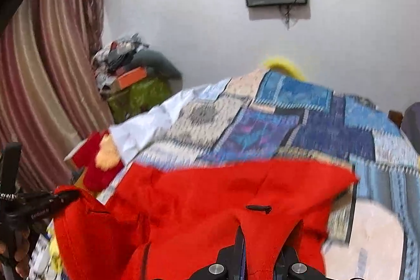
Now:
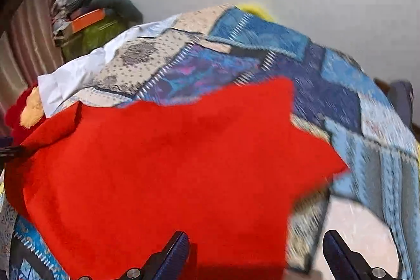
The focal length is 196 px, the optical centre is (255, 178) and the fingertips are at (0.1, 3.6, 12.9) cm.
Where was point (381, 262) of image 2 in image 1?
[390, 235]
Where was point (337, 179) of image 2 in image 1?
[359, 188]
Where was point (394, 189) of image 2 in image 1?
[400, 192]
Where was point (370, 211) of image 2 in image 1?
[383, 205]
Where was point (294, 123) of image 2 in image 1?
[328, 162]
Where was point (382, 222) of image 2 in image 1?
[391, 211]
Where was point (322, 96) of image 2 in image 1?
[346, 139]
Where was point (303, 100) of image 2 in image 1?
[334, 146]
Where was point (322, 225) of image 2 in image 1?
[352, 215]
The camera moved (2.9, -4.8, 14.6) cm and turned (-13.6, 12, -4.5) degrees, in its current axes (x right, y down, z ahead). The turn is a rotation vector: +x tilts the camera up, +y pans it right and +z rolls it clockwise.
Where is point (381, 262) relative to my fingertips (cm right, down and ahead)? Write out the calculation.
In image 1: (390, 235)
Lens distortion: significant, but it mostly cancels in the depth
With the camera's turn undone = (390, 235) rotated by (13.6, -12, 4.5) degrees = (330, 191)
Parallax in y = 191 − 262 = -71 px
Pixels from centre = 191 − 178 = 13 px
Depth = (focal length × move down − pixels from centre × move ahead) ÷ parallax = (196 × (-4.8) − 13 × 14.6) ÷ (-71) = (-940.8 − 189.8) ÷ (-71) = -1130.6 ÷ (-71) = 15.9 cm
Right of the camera ≈ 13.1 cm
Down from the camera ≈ 8.7 cm
From the fingertips = (right, down, depth) − fingertips = (13.1, 8.7, 15.9) − (0.1, 3.6, 12.9) = (13.0, 5.1, 3.0) cm
Is that point where the fingertips would close? no
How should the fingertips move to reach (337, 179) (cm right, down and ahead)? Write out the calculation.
In image 1: (359, 188)
Lens distortion: too large to triangulate
Depth ≈ 19.1 cm
Right of the camera ≈ 8.5 cm
Down from the camera ≈ 0.1 cm
From the fingertips = (right, down, depth) − fingertips = (8.5, 0.1, 19.1) − (0.1, 3.6, 12.9) = (8.4, -3.5, 6.2) cm
Is that point where the fingertips would close? no
